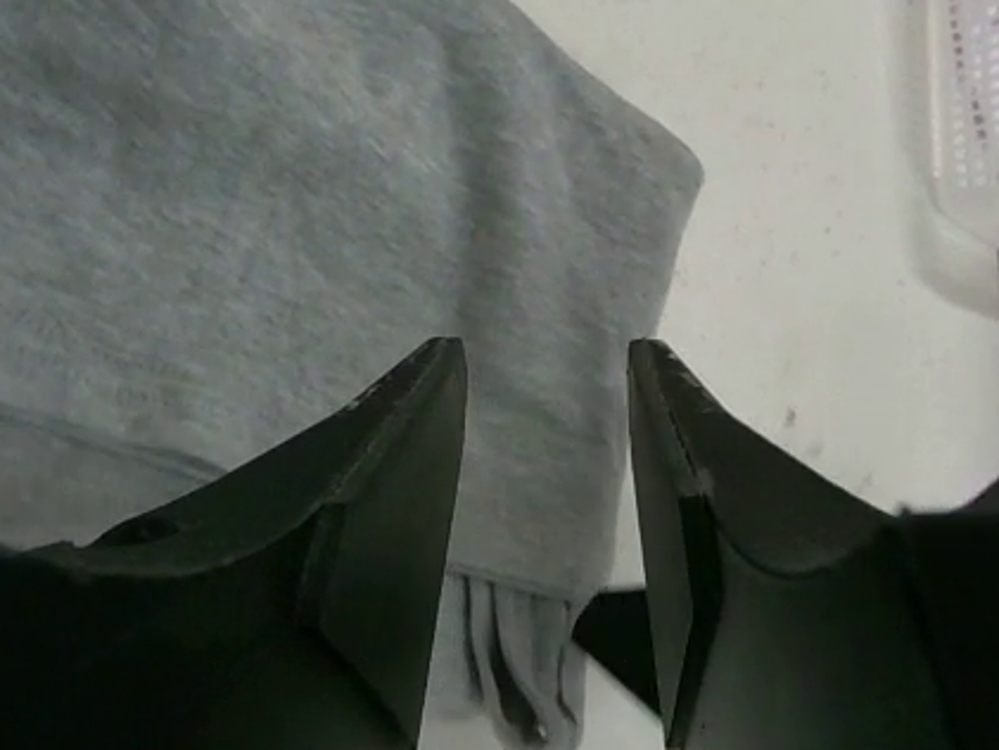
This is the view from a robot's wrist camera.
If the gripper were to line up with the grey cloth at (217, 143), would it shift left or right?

left

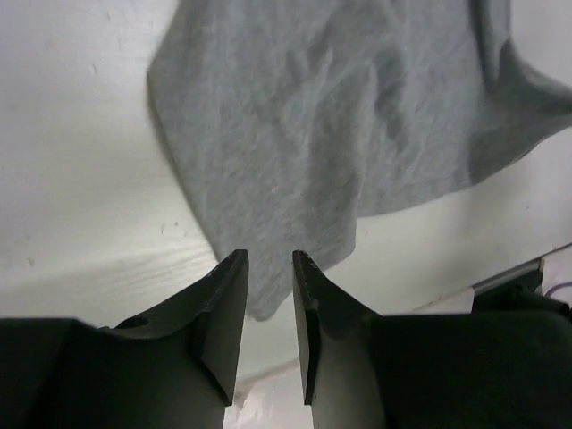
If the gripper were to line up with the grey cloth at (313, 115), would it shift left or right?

right

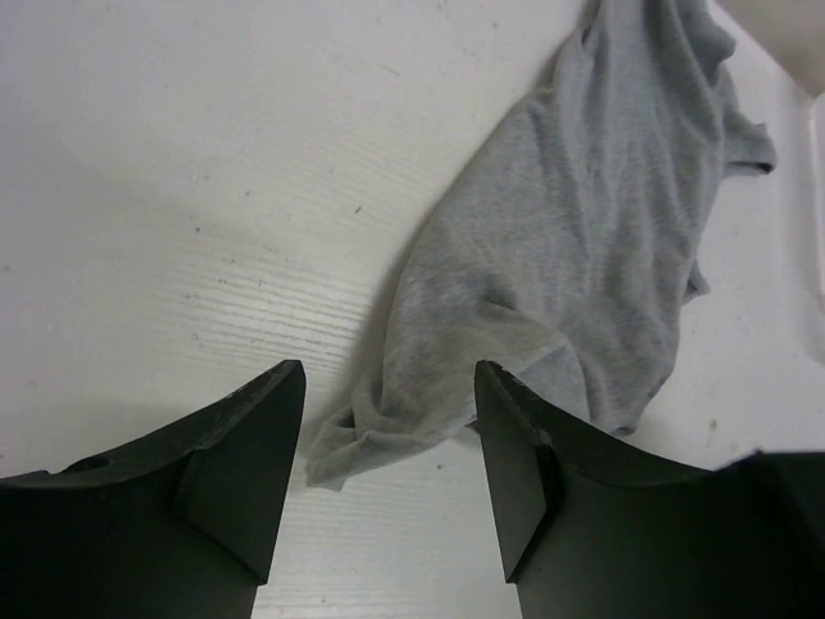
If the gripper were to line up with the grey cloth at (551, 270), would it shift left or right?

right

